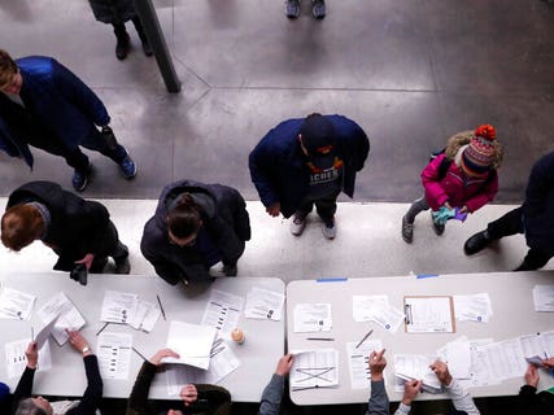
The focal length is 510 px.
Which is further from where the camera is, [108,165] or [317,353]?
[108,165]

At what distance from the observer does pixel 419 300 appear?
109 inches

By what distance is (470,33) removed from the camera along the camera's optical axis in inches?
175

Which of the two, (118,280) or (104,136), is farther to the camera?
(104,136)

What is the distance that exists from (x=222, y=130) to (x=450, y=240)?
6.44 feet

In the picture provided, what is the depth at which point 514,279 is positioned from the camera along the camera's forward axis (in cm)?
278

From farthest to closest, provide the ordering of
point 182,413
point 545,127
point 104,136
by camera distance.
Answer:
1. point 545,127
2. point 104,136
3. point 182,413

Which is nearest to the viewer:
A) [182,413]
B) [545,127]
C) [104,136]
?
[182,413]

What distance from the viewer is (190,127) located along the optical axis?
4110 mm

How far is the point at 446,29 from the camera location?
4.45m

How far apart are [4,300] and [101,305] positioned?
1.80 ft

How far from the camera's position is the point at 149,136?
4.08 metres

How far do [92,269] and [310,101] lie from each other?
2142 mm

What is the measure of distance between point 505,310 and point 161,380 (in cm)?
187

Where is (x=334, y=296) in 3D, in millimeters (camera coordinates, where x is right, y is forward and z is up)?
(316, 2799, -492)

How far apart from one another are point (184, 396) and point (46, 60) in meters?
2.00

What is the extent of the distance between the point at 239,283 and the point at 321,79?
2.17 metres

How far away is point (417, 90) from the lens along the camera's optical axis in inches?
167

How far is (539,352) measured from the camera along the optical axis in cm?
265

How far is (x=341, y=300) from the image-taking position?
2.79 metres

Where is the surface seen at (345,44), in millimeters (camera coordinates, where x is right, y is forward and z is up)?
(599, 4399, 1416)

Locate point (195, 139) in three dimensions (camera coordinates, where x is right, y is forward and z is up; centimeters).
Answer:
(-66, 407, 55)

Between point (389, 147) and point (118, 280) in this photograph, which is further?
point (389, 147)
